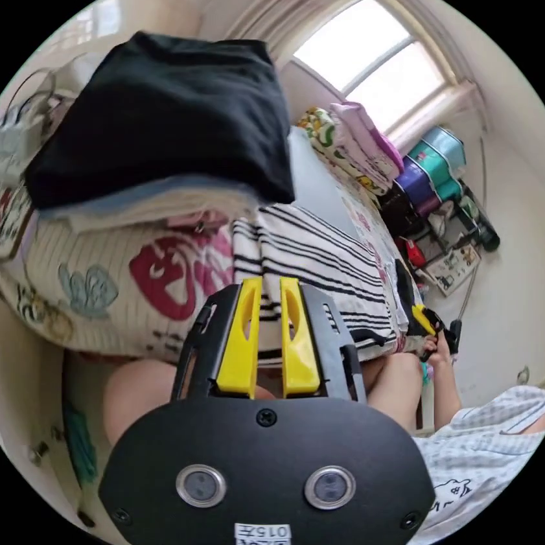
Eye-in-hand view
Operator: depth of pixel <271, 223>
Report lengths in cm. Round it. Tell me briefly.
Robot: From the lens, pixel <271, 223> is about 39 cm away.
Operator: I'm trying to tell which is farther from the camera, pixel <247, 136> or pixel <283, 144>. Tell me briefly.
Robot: Of pixel <247, 136> and pixel <283, 144>, the one farther from the camera is pixel <283, 144>.
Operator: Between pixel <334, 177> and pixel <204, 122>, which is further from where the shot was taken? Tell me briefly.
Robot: Between pixel <204, 122> and pixel <334, 177>, the one lying at greater depth is pixel <334, 177>.
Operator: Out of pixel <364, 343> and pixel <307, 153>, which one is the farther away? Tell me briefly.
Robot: Of pixel <364, 343> and pixel <307, 153>, the more remote from the camera is pixel <307, 153>.
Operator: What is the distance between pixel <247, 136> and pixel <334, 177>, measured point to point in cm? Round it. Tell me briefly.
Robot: The distance separating pixel <247, 136> and pixel <334, 177> is roughly 119 cm.
